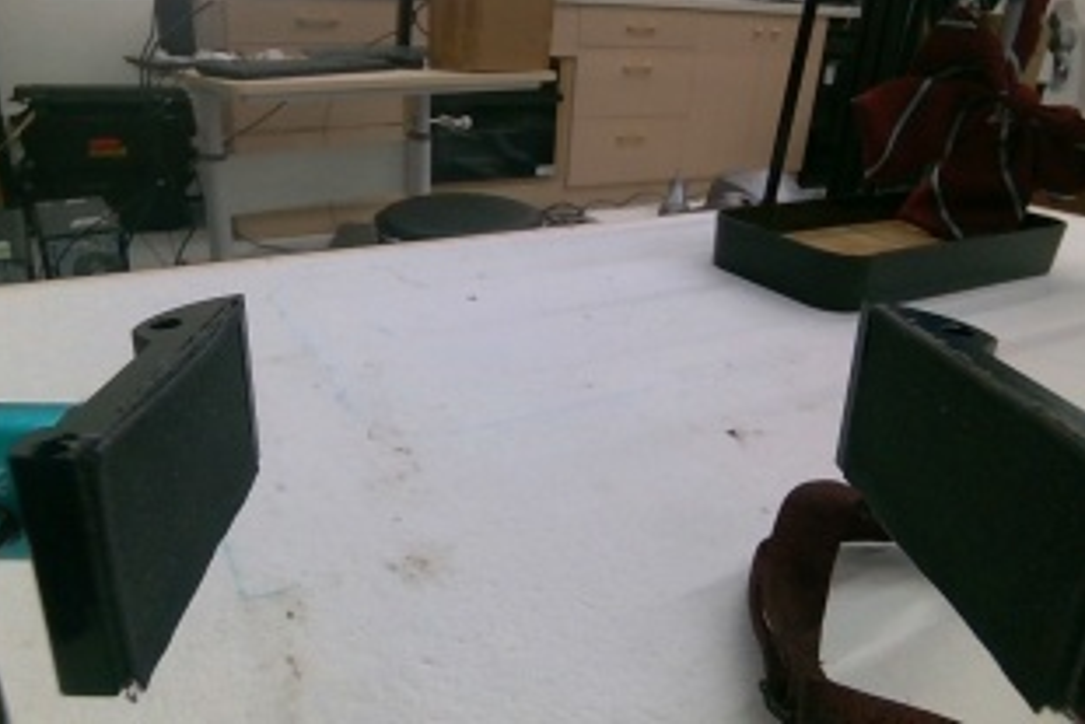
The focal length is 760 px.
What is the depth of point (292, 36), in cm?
240.2
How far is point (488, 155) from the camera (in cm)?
286.0
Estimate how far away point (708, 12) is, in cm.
302.7
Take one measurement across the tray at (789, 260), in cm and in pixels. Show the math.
Real size ~ 20.0 cm
Opposite edges: (715, 253), (1055, 253)
Apparent size = 1055 - 715 = 340 px
